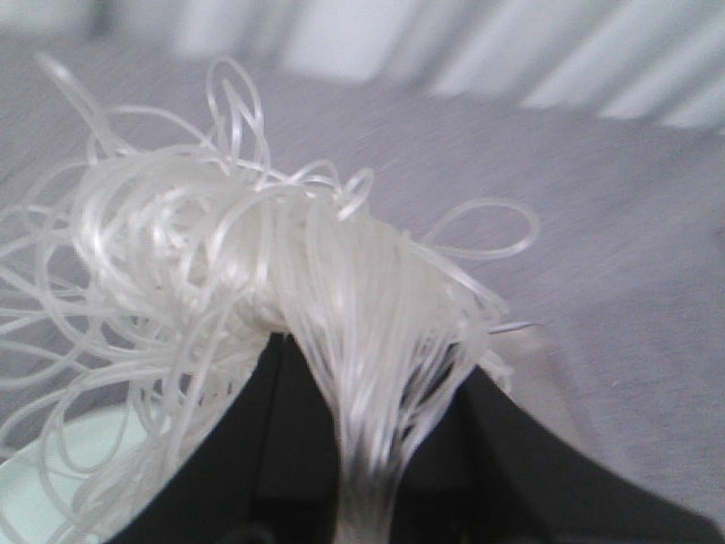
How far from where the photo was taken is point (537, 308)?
20.41 inches

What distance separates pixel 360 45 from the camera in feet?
1.729

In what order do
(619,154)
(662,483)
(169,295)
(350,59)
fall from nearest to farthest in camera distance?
(169,295), (662,483), (350,59), (619,154)

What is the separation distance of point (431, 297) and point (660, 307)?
0.581 meters

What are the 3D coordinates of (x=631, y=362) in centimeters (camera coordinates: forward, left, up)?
(53.1, -25.4, -10.9)

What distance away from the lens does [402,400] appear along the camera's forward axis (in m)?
0.094

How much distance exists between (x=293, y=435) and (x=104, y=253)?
0.249 feet

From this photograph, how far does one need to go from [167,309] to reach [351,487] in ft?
0.226

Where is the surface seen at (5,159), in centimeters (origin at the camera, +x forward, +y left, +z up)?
(38.2, 24.4, 6.0)

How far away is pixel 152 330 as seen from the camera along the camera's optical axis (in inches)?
7.50

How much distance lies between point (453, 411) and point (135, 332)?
0.175 m

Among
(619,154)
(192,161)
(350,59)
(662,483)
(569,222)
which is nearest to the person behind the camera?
(192,161)

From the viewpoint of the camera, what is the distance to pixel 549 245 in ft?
1.900

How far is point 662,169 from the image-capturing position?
2.522ft

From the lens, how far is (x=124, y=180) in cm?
15.2

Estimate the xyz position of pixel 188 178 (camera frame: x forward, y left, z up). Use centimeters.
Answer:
(13.9, 4.4, 1.7)

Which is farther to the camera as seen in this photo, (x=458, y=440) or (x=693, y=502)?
(x=693, y=502)

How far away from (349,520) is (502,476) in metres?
0.028

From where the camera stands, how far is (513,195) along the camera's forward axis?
23.65 inches

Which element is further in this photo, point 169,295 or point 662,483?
point 662,483

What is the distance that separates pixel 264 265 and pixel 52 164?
0.350 m

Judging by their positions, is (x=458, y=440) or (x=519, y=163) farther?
(x=519, y=163)

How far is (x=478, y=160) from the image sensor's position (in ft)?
1.996
